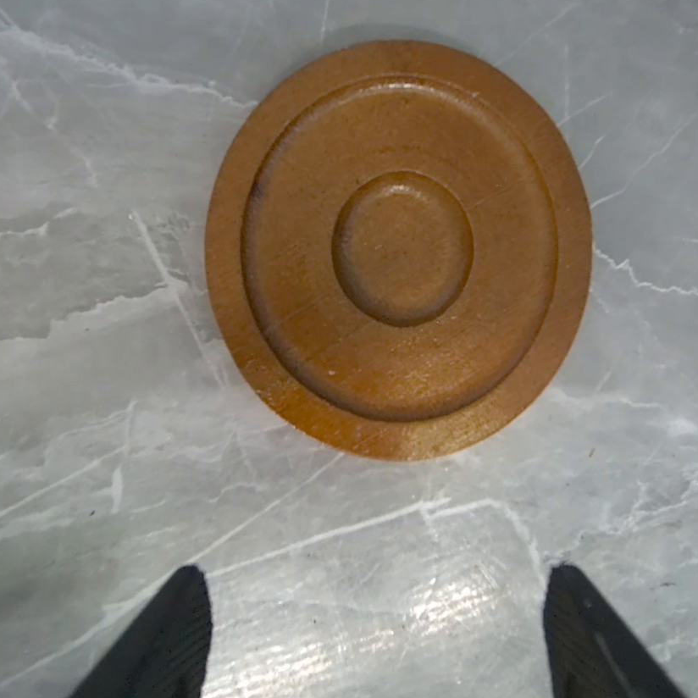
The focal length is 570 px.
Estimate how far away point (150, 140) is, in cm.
15.8
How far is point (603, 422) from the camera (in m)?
0.179
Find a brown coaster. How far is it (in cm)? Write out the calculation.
Pixel: (398, 245)
Opposite edges: (206, 250), (590, 250)
Apparent size = 590 - 206 = 384 px
Actual size ≈ 10.8 cm
Distance = focal length · actual size / apparent size = 570 · 10.8 / 384 = 16.0 cm
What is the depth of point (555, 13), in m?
0.178
